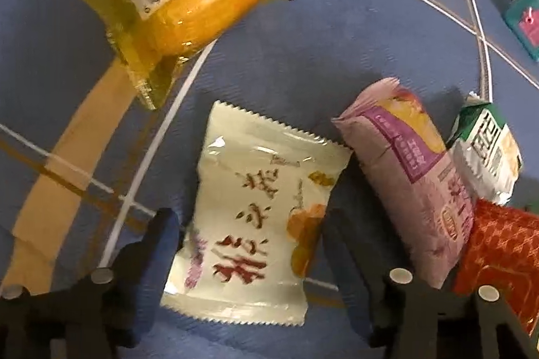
- the white packet width across: 4.8 centimeters.
- camera-to-yellow cake pack distance: 12.8 centimeters.
- camera-to-white packet distance: 11.2 centimeters.
